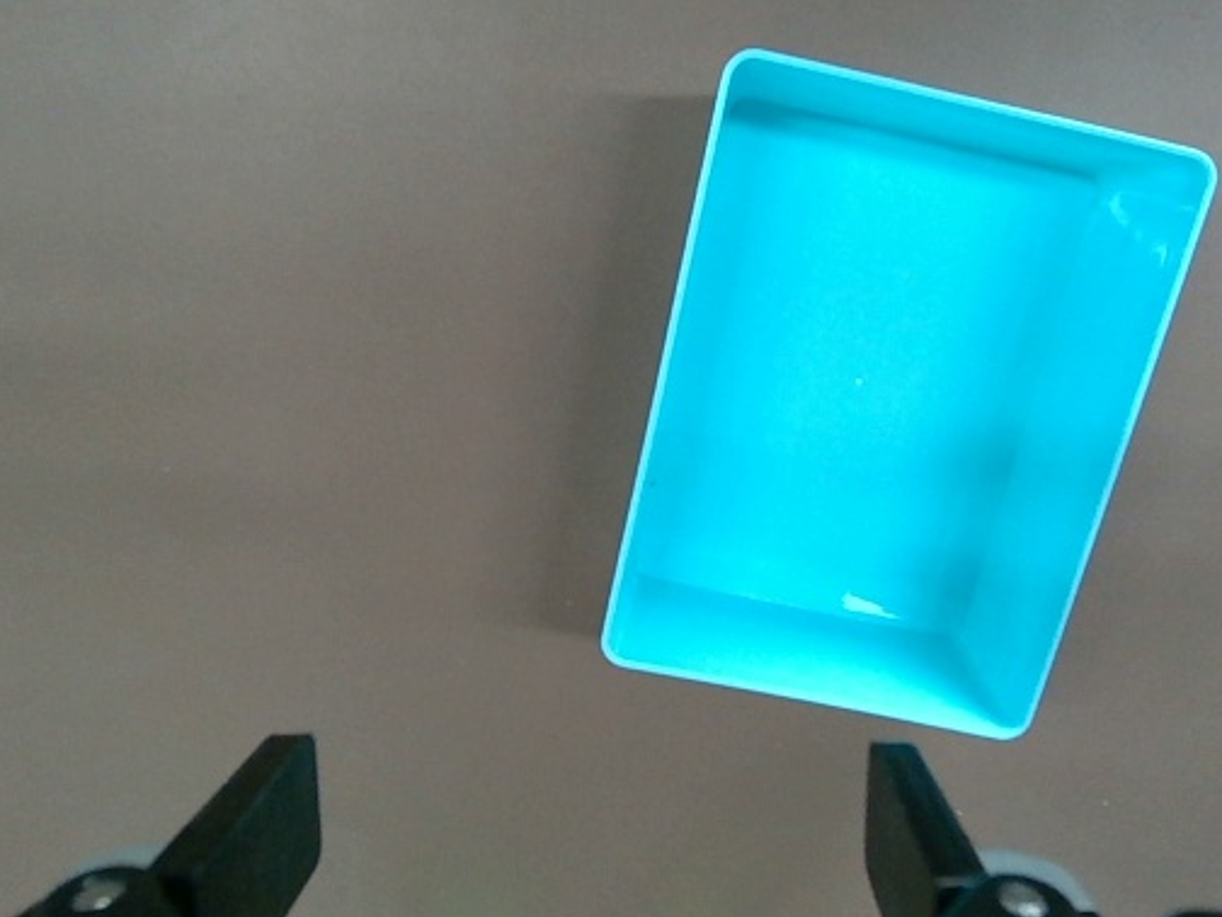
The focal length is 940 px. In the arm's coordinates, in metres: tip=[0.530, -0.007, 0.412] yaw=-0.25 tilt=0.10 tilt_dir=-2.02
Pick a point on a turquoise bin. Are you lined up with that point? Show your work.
Turquoise bin: at (924, 306)
Spot straight below the gripper: (651, 373)
Offset right in the image ≈ 0.162 m
Offset up in the image ≈ 0.037 m
Image right, in the arm's axes = (cos(yaw), sin(yaw)) = (cos(-0.25), sin(-0.25)) = (0.969, -0.247)
Image up, in the arm's axes = (-sin(yaw), cos(yaw)) = (0.247, 0.969)
Move = offset right · image right + offset up · image up = 0.162 · (0.969, -0.247) + 0.037 · (0.247, 0.969) = (0.166, -0.004) m
Target = tip + move = (0.530, -0.007) + (0.166, -0.004) = (0.696, -0.011) m
Distance to move = √(0.166² + (-0.004)²) = 0.166 m
Lined up (within 0.02 m)? 0.166 ≥ 0.02, so no
